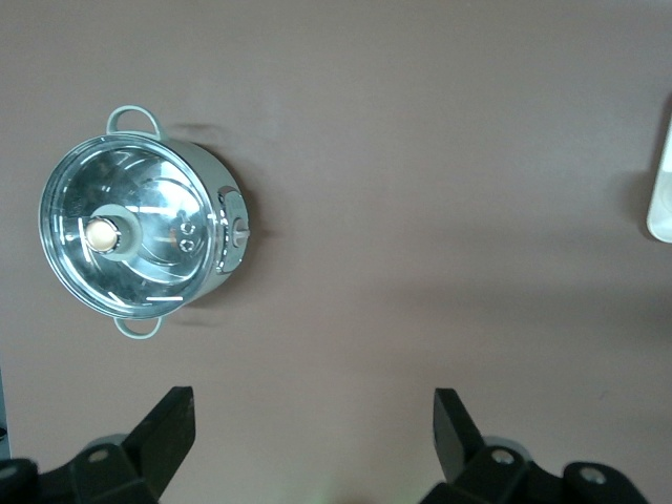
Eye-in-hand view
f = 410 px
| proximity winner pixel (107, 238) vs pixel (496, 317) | pixel (107, 238) |
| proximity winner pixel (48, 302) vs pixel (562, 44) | pixel (562, 44) |
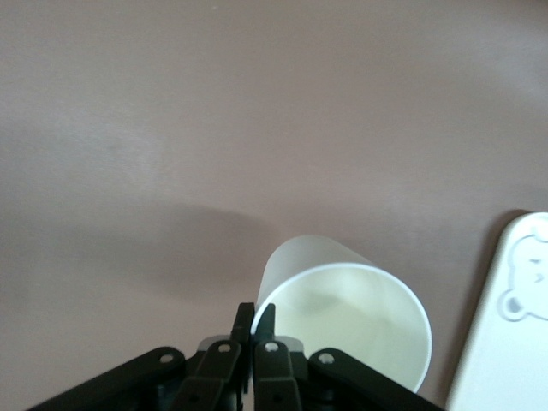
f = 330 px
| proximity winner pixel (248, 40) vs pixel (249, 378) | pixel (249, 378) |
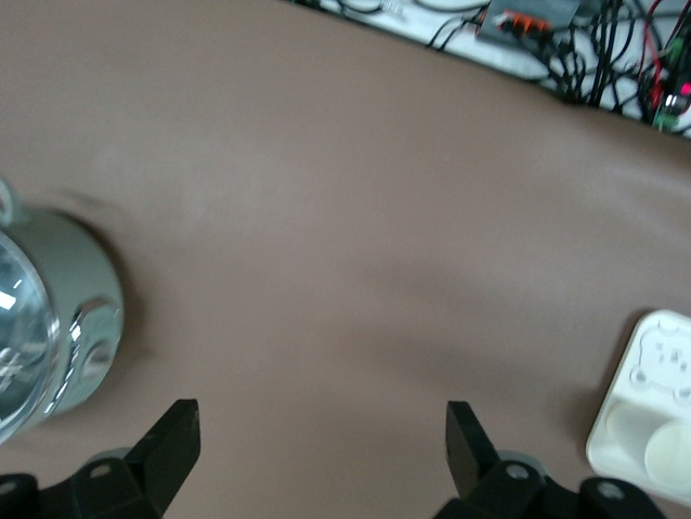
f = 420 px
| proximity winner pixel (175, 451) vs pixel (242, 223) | pixel (175, 451) |
